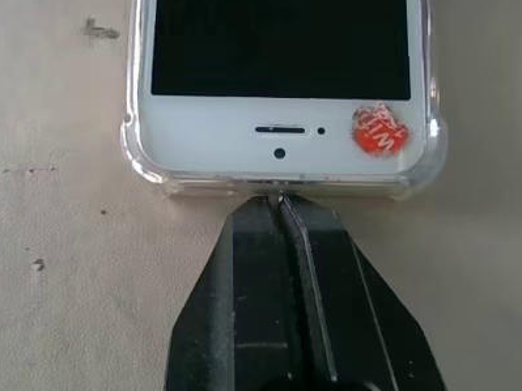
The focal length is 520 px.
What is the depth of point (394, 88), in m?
0.10
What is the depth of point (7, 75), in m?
0.11
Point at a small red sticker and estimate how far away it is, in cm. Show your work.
Pixel: (378, 128)
Endpoints: (356, 110), (398, 152)
Apparent size = sqrt((398 - 356)^2 + (152 - 110)^2) = 59 px
Actual size ≈ 1.2 cm
Distance = focal length * actual size / apparent size = 520 * 1.2 / 59 = 10.6 cm
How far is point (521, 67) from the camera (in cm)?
10.8
